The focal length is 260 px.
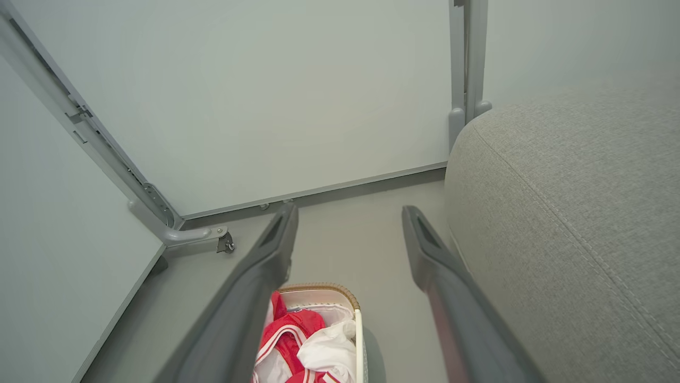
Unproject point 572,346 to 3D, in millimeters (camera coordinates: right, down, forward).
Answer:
(198, 118, 215)

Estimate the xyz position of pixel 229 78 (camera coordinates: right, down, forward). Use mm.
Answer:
(-291, -339, 667)

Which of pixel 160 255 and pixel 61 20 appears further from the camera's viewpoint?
pixel 160 255

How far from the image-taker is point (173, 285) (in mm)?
830

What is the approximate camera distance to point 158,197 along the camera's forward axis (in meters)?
0.915

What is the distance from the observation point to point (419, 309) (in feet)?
1.851

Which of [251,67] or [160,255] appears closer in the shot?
[251,67]

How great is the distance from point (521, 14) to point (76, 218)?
1159 mm

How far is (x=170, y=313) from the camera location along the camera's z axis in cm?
74.4

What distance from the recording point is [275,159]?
2.671 ft

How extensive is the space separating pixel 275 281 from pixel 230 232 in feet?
3.173

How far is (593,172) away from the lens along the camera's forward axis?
25.4 cm

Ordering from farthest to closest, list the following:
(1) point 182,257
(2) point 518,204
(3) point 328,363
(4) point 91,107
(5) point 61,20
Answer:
(1) point 182,257, (4) point 91,107, (5) point 61,20, (3) point 328,363, (2) point 518,204

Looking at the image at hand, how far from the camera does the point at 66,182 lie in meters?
0.608

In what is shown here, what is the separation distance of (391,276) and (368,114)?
436 mm

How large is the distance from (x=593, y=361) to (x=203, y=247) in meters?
1.016

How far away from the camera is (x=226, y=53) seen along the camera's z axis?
0.630m

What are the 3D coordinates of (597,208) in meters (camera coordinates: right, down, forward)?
(0.232, -0.001, 0.230)

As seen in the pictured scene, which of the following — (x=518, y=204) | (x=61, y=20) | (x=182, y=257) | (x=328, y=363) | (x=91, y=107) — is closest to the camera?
(x=518, y=204)

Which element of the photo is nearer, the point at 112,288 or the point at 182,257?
the point at 112,288

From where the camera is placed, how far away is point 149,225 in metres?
0.812

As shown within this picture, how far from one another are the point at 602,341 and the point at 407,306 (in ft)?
1.325

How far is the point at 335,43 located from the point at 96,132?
0.739 meters
